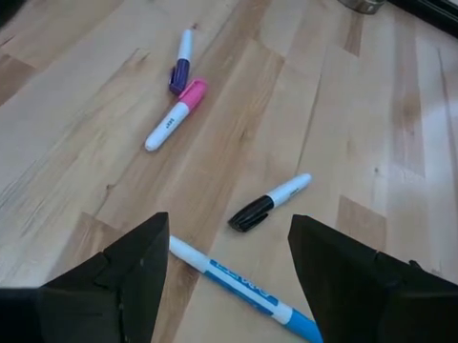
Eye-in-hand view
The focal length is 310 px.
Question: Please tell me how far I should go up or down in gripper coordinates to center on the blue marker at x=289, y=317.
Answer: down by 9.1 cm

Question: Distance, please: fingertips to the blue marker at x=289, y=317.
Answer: about 11.3 cm

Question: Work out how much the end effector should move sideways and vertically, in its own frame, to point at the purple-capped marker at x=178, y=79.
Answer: left by 3.2 cm / up by 4.1 cm

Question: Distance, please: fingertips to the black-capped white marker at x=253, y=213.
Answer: about 11.1 cm

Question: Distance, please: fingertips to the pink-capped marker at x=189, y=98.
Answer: about 16.8 cm

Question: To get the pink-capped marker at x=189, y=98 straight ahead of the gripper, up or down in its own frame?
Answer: up

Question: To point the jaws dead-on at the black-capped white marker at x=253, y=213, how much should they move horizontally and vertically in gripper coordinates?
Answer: right by 2.5 cm / down by 4.5 cm

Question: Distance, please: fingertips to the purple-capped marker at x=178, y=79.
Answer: about 18.8 cm

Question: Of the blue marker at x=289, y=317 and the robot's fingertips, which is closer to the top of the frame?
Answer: the robot's fingertips

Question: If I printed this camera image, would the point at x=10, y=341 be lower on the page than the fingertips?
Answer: yes

